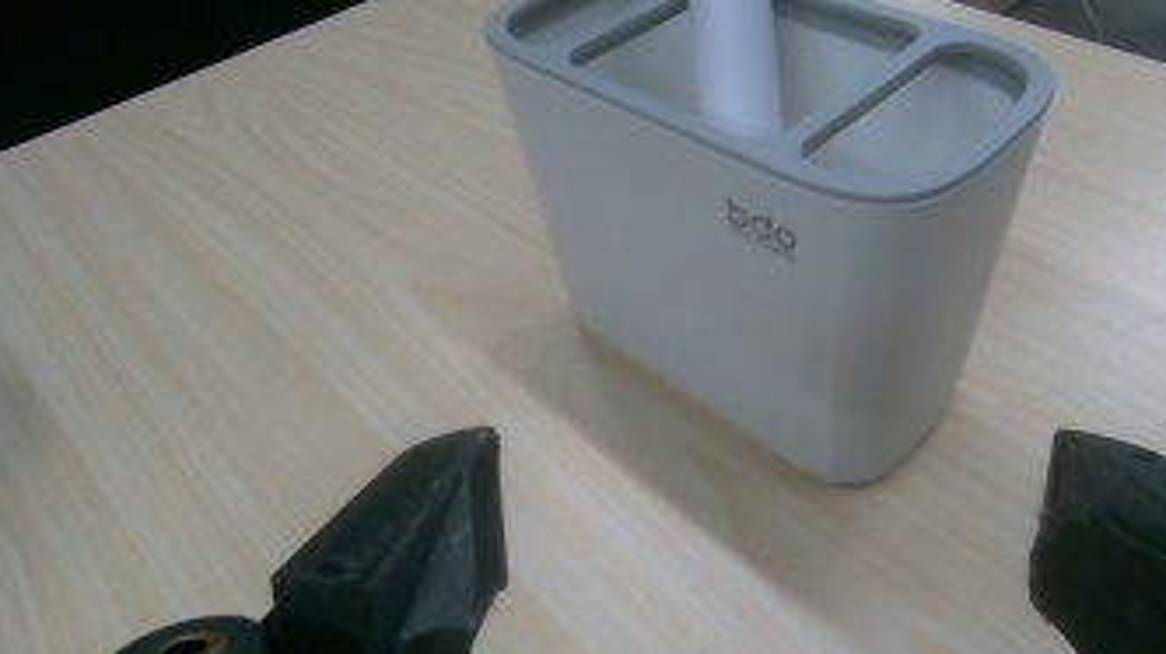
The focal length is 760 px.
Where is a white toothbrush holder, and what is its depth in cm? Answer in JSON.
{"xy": [782, 264], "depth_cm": 17.8}
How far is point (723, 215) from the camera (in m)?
0.181
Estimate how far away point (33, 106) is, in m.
0.502
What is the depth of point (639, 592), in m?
0.228
